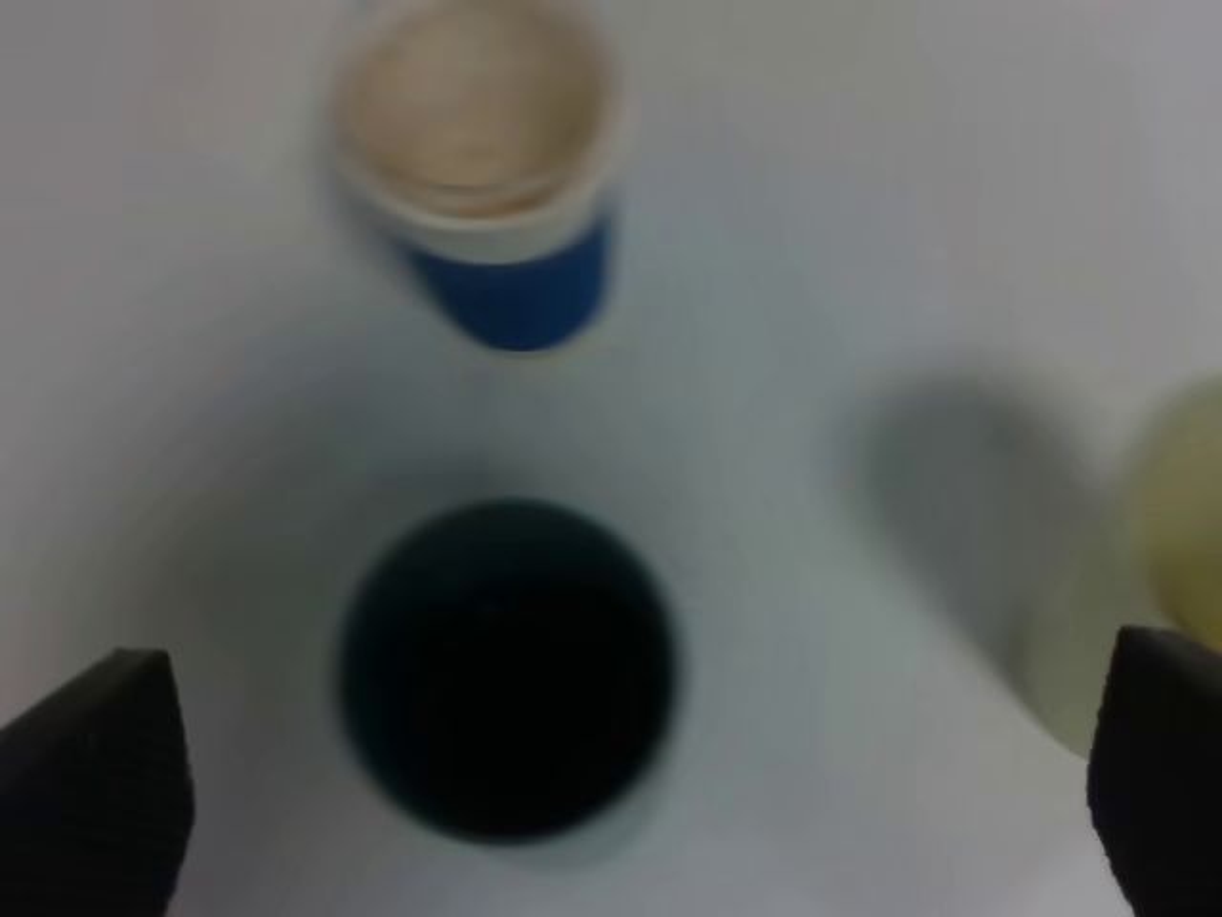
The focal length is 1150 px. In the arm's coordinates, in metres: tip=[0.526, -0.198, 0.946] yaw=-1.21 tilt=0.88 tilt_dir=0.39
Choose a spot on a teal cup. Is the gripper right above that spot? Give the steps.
Teal cup: at (508, 669)
Where the gripper would land: below the image
Error right in the image ≈ -0.039 m
Error up in the image ≈ 0.070 m
Image right, in the arm's axes = (cos(yaw), sin(yaw)) = (cos(-1.21), sin(-1.21)) = (0.353, -0.936)
Image up, in the arm's axes = (-sin(yaw), cos(yaw)) = (0.936, 0.353)
Move = error right × image right + error up × image up = -0.039 × (0.353, -0.936) + 0.070 × (0.936, 0.353) = (0.052, 0.061) m
Goal = tip + move = (0.526, -0.198) + (0.052, 0.061) = (0.578, -0.137) m
Length of the move = √(0.052² + 0.061²) = 0.080 m
Lined up (within 0.02 m)? 0.080 ≥ 0.02, so no
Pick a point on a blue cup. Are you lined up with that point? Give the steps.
Blue cup: at (487, 170)
Where the gripper would land: below the image
Error right in the image ≈ -0.037 m
Error up in the image ≈ 0.170 m
Image right, in the arm's axes = (cos(yaw), sin(yaw)) = (cos(-1.21), sin(-1.21)) = (0.353, -0.936)
Image up, in the arm's axes = (-sin(yaw), cos(yaw)) = (0.936, 0.353)
Move = error right × image right + error up × image up = -0.037 × (0.353, -0.936) + 0.170 × (0.936, 0.353) = (0.146, 0.095) m
Goal = tip + move = (0.526, -0.198) + (0.146, 0.095) = (0.672, -0.103) m
Length of the move = √(0.146² + 0.095²) = 0.174 m
Lined up (within 0.02 m)? 0.174 ≥ 0.02, so no
